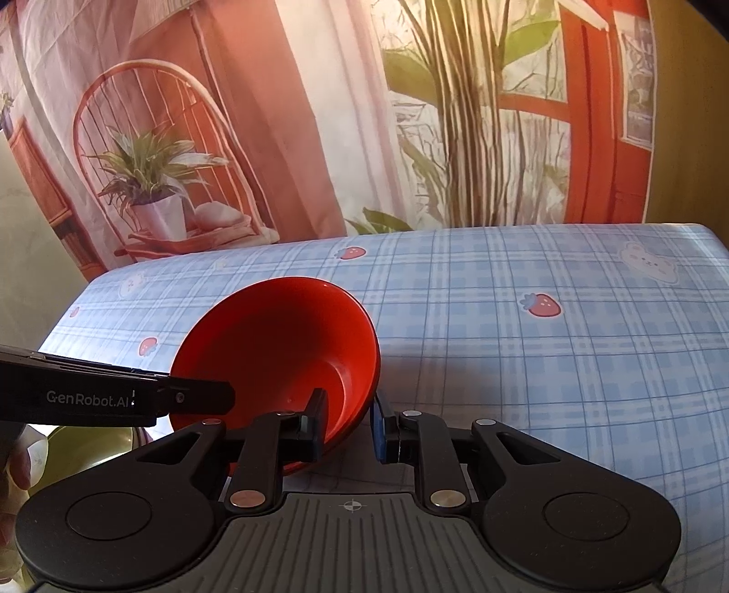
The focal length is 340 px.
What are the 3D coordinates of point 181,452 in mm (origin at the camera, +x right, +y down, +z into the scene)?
(-43, 34, 73)

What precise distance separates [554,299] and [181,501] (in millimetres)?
256

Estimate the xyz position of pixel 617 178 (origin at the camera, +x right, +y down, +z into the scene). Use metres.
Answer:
(0.290, -0.152, 0.266)

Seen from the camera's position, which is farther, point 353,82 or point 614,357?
point 353,82

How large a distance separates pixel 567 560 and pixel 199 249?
0.618 meters

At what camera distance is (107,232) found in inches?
24.17

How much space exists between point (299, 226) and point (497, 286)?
324mm

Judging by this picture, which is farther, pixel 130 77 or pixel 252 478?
pixel 130 77

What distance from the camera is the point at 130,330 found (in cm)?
33.3

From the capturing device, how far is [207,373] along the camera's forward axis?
0.191 m

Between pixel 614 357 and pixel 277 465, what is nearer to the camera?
pixel 277 465

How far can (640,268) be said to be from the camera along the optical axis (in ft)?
0.721

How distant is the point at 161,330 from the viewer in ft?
1.039

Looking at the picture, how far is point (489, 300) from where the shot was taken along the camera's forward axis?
0.242 metres

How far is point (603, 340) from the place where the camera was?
18.7 centimetres

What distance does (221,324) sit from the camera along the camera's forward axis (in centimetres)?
19.9

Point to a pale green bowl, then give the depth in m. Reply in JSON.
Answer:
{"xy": [91, 449], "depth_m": 0.198}

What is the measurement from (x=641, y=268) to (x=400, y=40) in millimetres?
318
